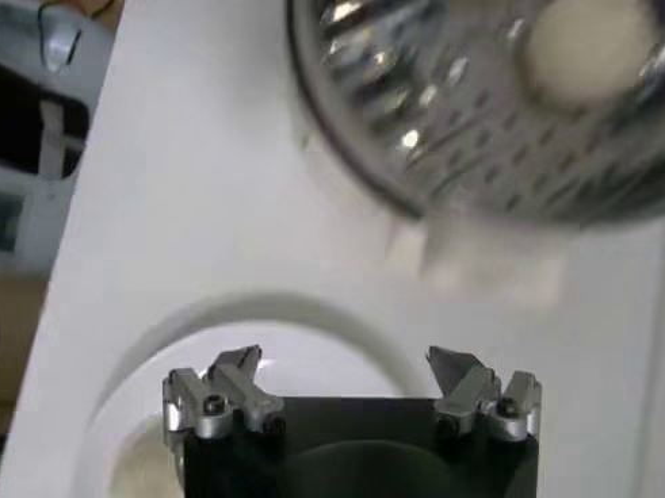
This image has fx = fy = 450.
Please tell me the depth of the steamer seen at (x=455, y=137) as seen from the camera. Approximately 30.1cm.
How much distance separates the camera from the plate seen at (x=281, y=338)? Approximately 39.8cm.
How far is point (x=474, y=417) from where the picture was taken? Approximately 15.3cm.
